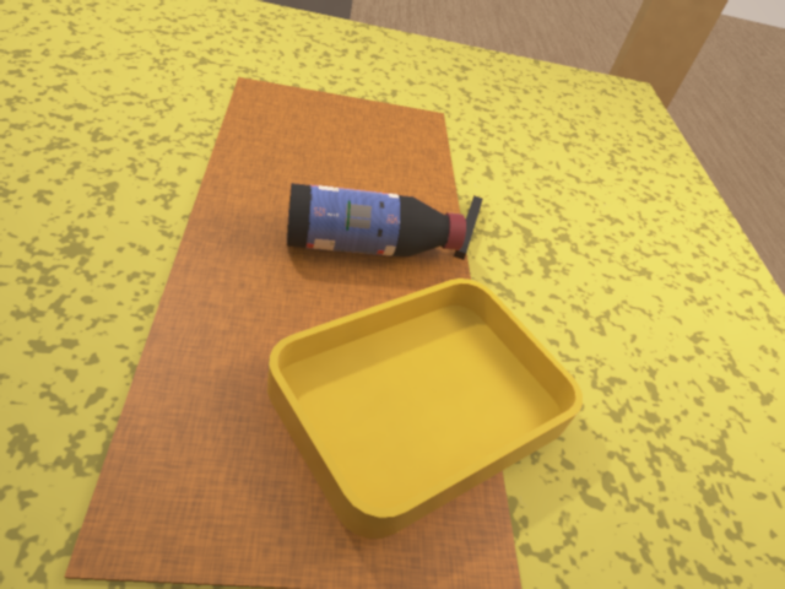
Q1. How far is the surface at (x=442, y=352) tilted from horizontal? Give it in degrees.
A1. 0

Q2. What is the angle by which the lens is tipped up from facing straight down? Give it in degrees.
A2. 46

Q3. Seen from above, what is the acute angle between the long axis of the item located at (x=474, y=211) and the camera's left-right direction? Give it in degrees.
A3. 74

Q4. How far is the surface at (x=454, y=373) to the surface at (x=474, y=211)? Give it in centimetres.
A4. 19

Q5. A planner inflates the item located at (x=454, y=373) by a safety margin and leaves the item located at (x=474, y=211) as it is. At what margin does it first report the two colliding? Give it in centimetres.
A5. 5

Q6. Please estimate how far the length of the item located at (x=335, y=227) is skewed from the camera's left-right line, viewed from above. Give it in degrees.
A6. 5

